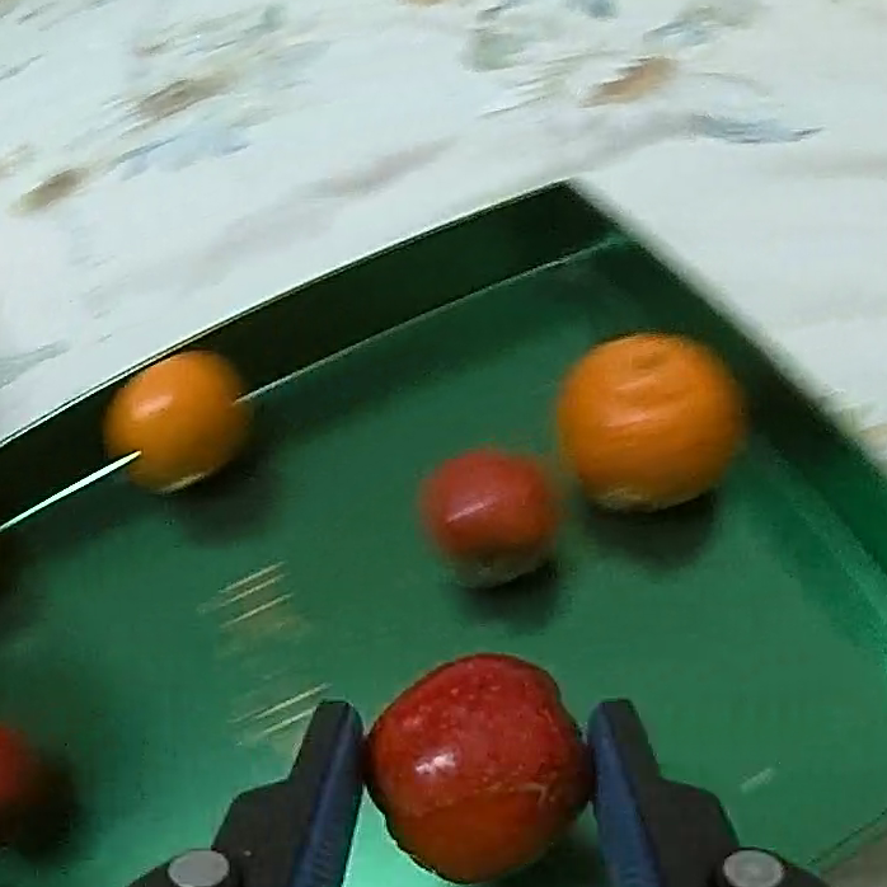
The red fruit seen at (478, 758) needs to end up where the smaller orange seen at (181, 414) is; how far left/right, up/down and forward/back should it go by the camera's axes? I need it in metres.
left 0.087 metres / up 0.064 metres / forward 0.112 metres
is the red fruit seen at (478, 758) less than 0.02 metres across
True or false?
false
